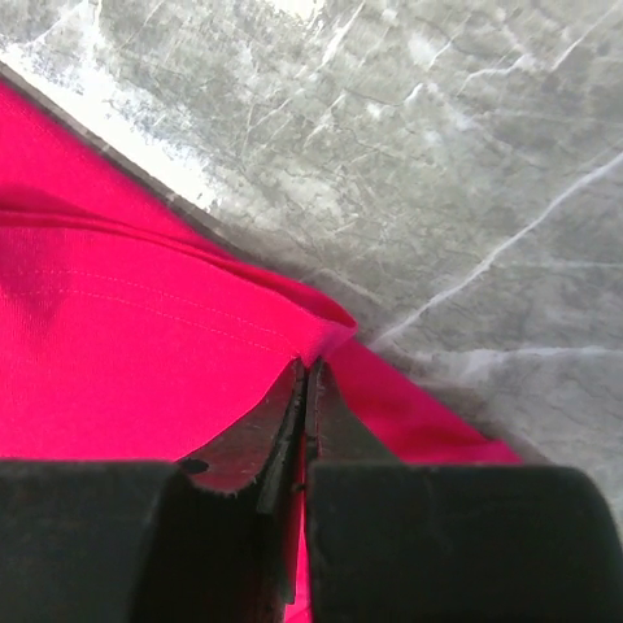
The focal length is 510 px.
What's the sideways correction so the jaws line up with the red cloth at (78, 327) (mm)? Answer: left by 79 mm
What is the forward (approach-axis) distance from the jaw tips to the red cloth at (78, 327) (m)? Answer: roughly 0.024 m
